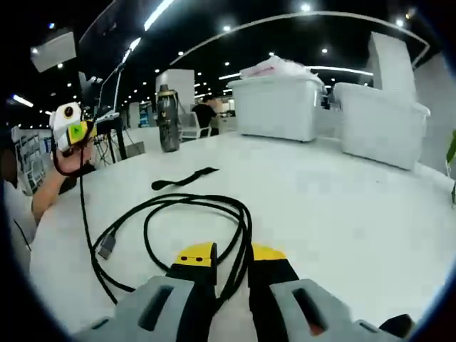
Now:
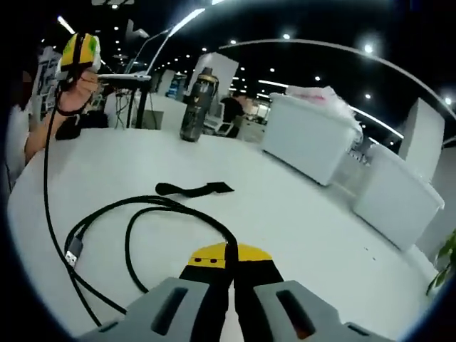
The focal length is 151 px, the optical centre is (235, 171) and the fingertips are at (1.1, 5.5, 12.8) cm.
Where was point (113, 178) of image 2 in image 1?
[119, 199]
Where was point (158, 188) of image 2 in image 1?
[153, 186]
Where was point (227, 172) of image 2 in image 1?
[213, 160]
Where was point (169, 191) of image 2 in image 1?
[163, 184]
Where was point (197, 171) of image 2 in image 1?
[185, 169]
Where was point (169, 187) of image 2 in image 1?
[162, 183]
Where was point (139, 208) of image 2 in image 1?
[151, 209]
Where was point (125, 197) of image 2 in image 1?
[134, 207]
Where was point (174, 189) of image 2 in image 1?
[167, 182]
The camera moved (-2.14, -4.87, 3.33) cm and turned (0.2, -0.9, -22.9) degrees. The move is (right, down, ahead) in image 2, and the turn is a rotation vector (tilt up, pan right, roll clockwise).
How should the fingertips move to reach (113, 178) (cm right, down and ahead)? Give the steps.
In image 1: (119, 199)
Lens distortion: too large to triangulate
Estimated depth ≈ 18.0 cm
Right of the camera ≈ -19.3 cm
Down from the camera ≈ 1.1 cm
Offset = (right, down, depth) - fingertips = (-19.3, 1.1, 18.0) - (1.1, 5.5, 12.8) = (-20.4, -4.4, 5.2) cm
Between the fingers? no
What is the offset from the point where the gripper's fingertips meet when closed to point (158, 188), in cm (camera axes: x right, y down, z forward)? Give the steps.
In image 1: (153, 186)
Lens distortion: too large to triangulate
Estimated depth ≈ 18.9 cm
Right of the camera ≈ -10.7 cm
Down from the camera ≈ 2.4 cm
Offset = (right, down, depth) - fingertips = (-10.7, 2.4, 18.9) - (1.1, 5.5, 12.8) = (-11.8, -3.1, 6.1) cm
Between the fingers? no
